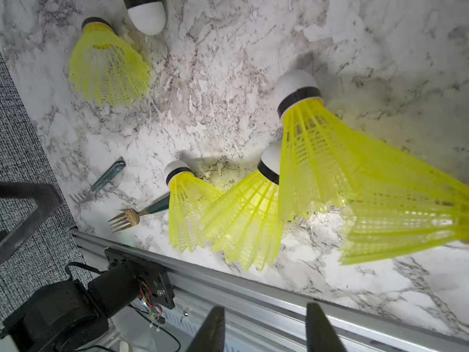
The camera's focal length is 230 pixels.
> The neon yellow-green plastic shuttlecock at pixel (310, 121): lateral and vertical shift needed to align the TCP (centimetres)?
2.3 to the right and 6.4 up
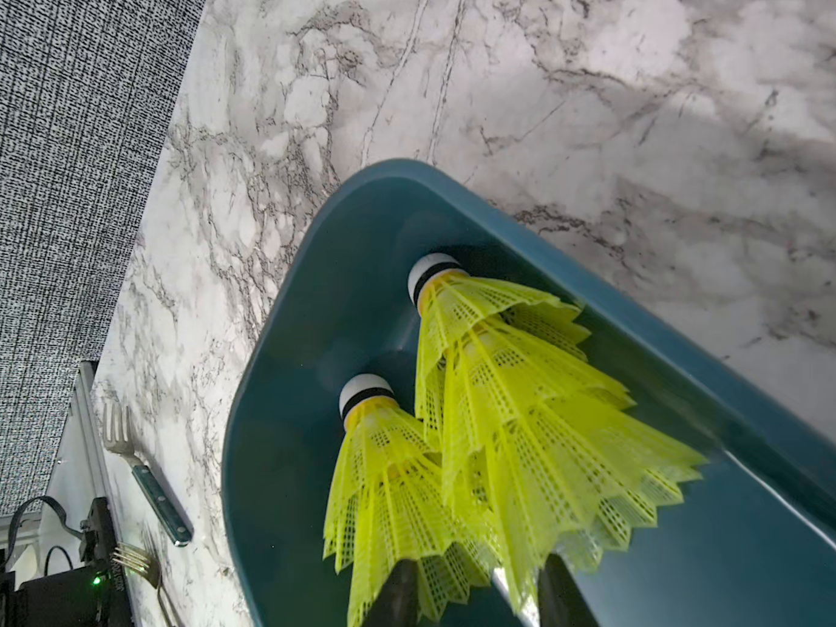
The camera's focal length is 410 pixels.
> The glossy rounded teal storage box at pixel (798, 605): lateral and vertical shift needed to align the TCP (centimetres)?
8.8 to the right and 1.9 down
